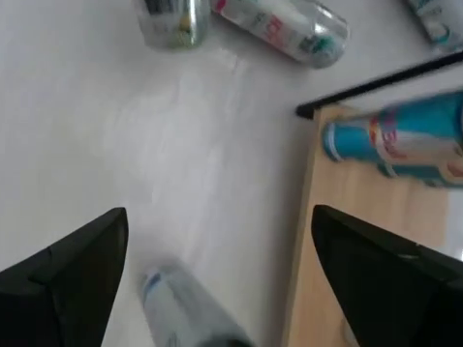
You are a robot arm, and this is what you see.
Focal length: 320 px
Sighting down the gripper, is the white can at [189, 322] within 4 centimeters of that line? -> nope
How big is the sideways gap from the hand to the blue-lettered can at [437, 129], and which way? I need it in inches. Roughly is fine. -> right 6
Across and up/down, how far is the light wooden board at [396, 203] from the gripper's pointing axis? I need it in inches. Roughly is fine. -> right 9, then down 4
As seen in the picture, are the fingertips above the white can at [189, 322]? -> yep
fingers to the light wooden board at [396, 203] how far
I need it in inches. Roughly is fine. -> 13
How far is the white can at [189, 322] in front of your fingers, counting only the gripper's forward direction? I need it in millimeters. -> 59
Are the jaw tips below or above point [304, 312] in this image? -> above
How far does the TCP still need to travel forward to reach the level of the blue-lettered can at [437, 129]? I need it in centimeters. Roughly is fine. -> 11
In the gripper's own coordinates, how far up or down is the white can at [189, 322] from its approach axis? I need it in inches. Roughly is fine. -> down 4
